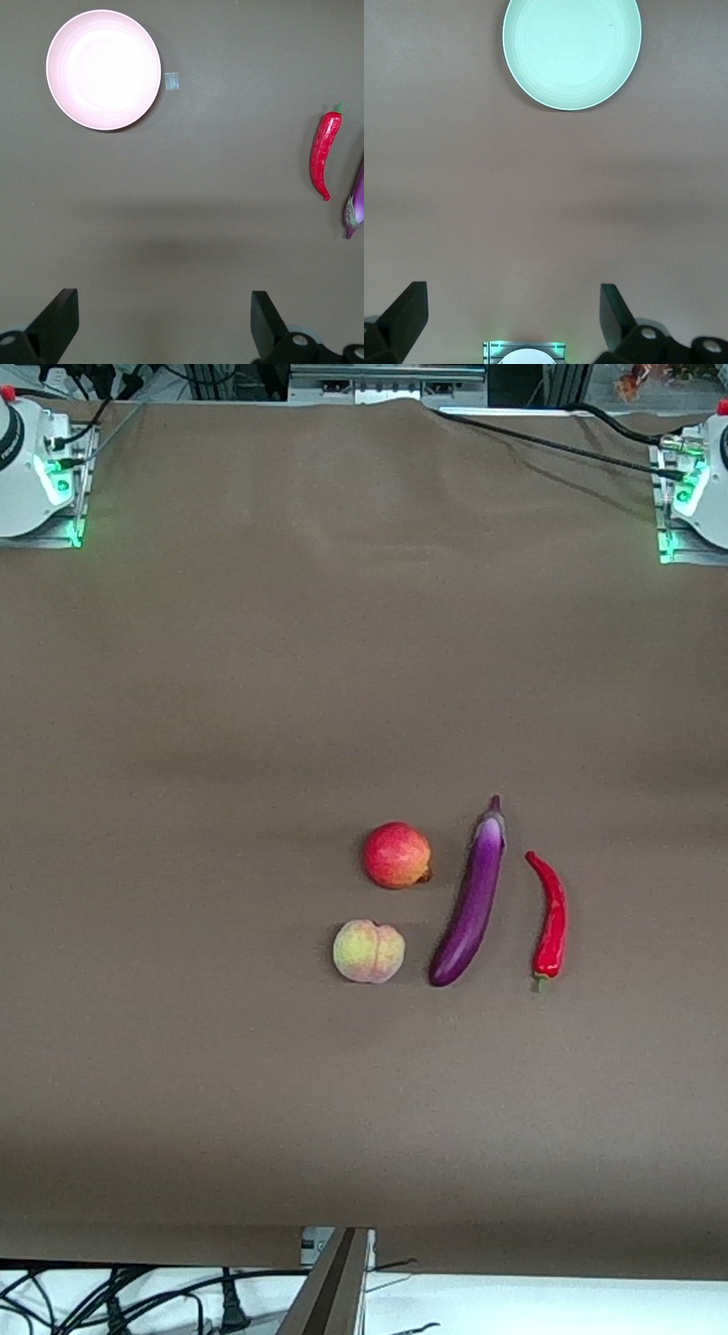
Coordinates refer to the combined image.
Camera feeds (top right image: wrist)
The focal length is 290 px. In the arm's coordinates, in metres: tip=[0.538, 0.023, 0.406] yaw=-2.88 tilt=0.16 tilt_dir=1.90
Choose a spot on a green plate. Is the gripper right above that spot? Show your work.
Green plate: at (572, 52)
Spot straight below the gripper: (525, 156)
Gap right in the image: about 0.083 m
Gap up in the image: about 0.182 m
Image right, in the arm's axes = (cos(yaw), sin(yaw)) = (cos(-2.88), sin(-2.88)) = (-0.966, -0.259)
Image up, in the arm's axes = (-sin(yaw), cos(yaw)) = (0.259, -0.966)
Move = gap right * image right + gap up * image up = 0.083 * (-0.966, -0.259) + 0.182 * (0.259, -0.966) = (-0.033, -0.197) m
Target = tip + move = (0.538, 0.023) + (-0.033, -0.197) = (0.505, -0.174) m
Distance to move = sqrt((-0.033)^2 + (-0.197)^2) = 0.200 m
Lined up (within 0.02 m)? 0.200 >= 0.02, so no
